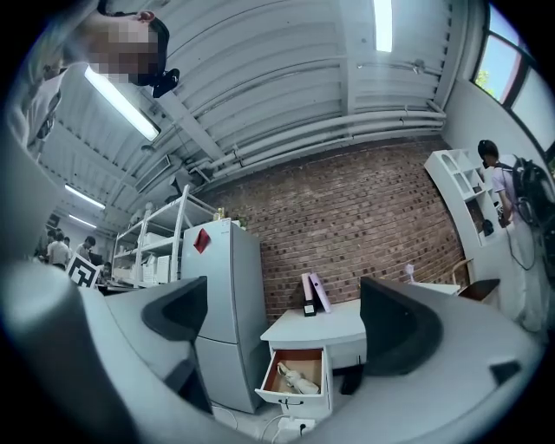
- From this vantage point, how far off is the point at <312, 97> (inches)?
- 57.0 inches
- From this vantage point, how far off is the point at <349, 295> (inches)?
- 41.8 inches
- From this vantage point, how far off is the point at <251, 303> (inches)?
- 37.6 inches
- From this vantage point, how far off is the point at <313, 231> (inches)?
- 55.9 inches
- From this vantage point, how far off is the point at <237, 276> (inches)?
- 34.4 inches
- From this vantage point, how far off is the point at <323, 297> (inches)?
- 35.6 inches
